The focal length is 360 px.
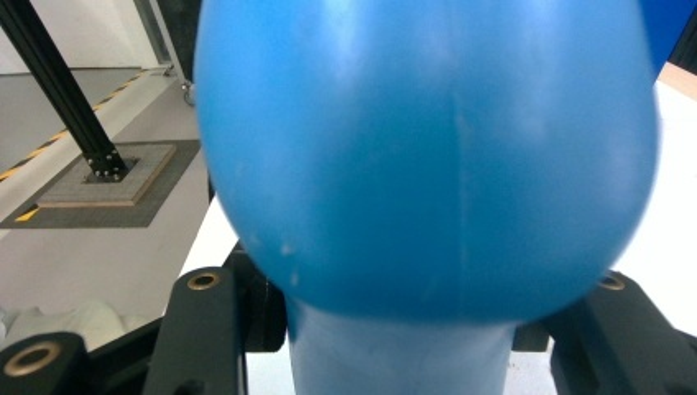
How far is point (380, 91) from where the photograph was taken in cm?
3.9

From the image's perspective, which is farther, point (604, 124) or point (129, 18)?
point (129, 18)

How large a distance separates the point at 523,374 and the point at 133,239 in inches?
52.25

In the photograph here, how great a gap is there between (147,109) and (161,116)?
15.7cm

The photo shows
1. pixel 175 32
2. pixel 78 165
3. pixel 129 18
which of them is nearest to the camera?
pixel 78 165

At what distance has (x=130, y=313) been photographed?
1.001 metres

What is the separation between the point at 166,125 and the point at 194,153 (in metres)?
0.390

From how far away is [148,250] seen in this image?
117.6cm

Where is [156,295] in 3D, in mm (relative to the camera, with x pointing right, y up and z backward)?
(-558, -287, -1039)

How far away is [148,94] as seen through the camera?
221.4 cm

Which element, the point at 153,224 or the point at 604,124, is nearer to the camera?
the point at 604,124

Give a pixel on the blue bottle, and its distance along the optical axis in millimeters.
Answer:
[428, 165], 41 millimeters

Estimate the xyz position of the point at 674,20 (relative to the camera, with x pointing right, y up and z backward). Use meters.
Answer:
(0.249, 0.134, -0.271)

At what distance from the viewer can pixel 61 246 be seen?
122.2cm

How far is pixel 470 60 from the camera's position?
1.52 inches

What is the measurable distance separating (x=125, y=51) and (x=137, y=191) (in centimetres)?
167.7

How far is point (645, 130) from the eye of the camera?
4.5cm

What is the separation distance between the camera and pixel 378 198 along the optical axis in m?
0.043
